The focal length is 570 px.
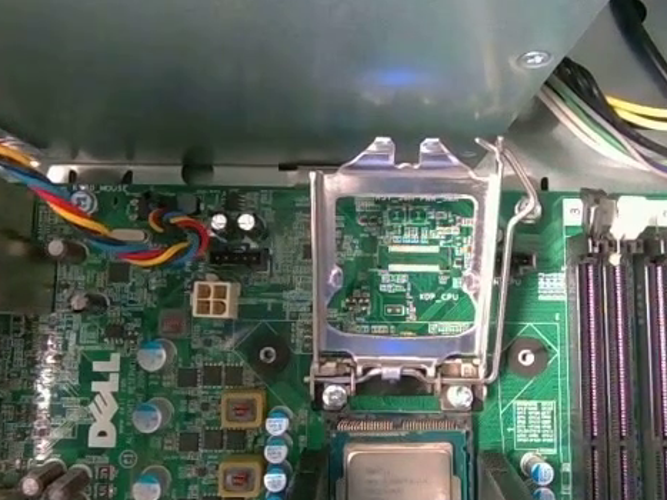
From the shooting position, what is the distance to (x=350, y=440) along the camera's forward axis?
0.513 feet

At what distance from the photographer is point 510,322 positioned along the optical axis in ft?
0.533

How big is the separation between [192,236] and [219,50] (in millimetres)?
72

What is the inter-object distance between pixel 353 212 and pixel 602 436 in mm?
95

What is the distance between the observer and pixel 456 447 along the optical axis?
156mm

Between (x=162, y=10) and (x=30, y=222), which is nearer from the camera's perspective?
(x=162, y=10)

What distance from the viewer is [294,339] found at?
0.164 m

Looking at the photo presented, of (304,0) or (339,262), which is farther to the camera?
(339,262)

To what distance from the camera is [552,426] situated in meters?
0.159

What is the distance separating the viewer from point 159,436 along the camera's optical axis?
0.162 m

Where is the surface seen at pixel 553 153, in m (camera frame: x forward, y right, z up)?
(0.177, 0.071, 0.031)

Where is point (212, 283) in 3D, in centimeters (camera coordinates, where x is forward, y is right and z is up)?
(15.5, -3.3, -0.9)

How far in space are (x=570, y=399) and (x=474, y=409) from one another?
28mm

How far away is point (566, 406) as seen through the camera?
159 mm

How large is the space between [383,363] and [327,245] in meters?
0.037

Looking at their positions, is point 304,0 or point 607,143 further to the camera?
point 607,143

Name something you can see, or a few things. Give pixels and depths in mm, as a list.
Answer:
- green motherboard (172,335): 162 mm

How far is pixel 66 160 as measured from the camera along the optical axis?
179 mm
